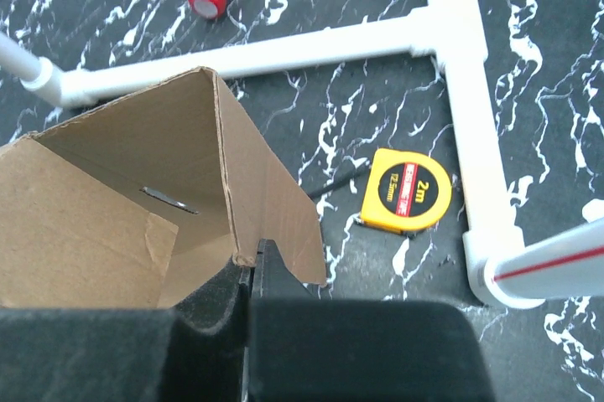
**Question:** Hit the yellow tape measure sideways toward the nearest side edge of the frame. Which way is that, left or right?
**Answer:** Right

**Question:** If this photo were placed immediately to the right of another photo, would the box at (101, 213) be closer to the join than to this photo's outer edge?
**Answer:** Yes

